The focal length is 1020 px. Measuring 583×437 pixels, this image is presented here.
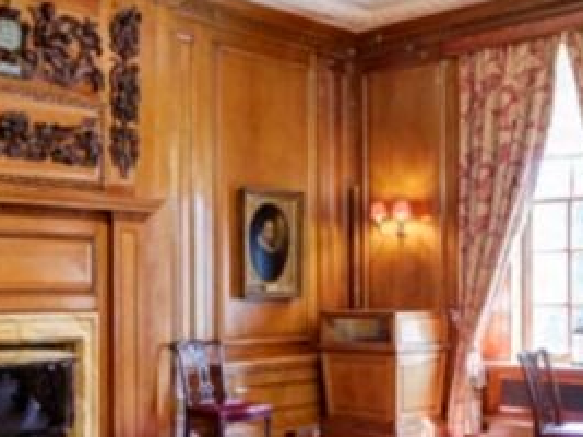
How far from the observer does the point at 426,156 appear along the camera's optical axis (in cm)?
845

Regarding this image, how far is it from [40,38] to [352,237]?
11.6ft

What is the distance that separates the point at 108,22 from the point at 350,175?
115 inches

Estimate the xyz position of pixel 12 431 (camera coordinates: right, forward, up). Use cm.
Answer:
(-123, 441, -93)

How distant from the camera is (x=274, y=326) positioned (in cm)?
800

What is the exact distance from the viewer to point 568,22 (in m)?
7.60

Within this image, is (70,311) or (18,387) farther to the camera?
(70,311)

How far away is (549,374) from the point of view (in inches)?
229

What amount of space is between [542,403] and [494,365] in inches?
78.0

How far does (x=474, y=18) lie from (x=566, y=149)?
124cm

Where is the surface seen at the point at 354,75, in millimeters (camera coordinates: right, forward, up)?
(523, 8859, 1234)

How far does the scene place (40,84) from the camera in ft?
19.9

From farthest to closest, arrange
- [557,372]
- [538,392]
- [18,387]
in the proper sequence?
[557,372]
[538,392]
[18,387]

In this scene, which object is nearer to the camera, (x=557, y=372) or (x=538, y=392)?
(x=538, y=392)

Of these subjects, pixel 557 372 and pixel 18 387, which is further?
pixel 557 372

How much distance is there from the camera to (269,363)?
25.7 feet

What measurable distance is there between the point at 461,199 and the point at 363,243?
994mm

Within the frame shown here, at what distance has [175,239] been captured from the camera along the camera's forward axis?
7180mm

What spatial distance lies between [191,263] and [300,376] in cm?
143

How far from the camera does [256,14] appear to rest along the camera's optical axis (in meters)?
7.91

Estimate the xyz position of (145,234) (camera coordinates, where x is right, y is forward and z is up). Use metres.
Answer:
(-0.98, 6.69, -0.11)

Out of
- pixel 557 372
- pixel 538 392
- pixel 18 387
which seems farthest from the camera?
pixel 557 372

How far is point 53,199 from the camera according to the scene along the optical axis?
19.6 feet
